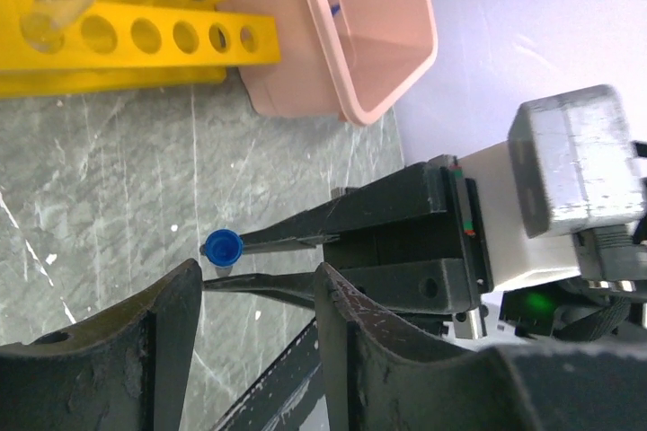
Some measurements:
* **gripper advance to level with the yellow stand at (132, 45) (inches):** 6
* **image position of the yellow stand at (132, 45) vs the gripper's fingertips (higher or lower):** higher
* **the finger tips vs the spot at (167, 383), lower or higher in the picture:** higher
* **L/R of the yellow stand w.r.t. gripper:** left
